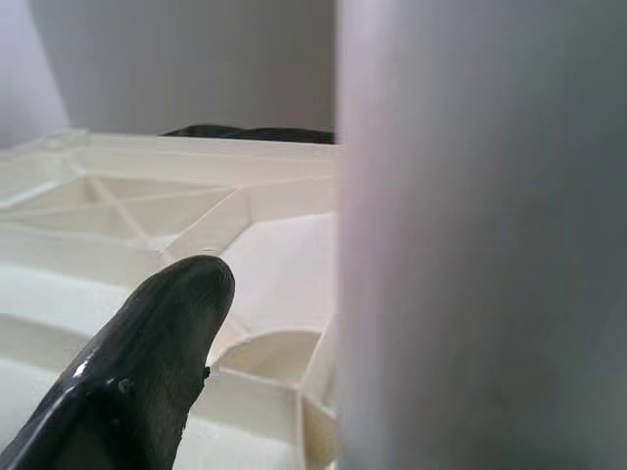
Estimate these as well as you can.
Check: the surface at (215, 279) nearer than 200 millimetres to camera? (Y/N) Y
The surface at (199, 343) from the surface at (215, 279), distance? Give it in millimetres. 15 millimetres
Checking: how far is the surface at (131, 326) from my camera right now? Give it in millimetres. 65 millimetres
How far away from the viewer does the surface at (177, 349) sit? Give it in millimetres. 70 millimetres
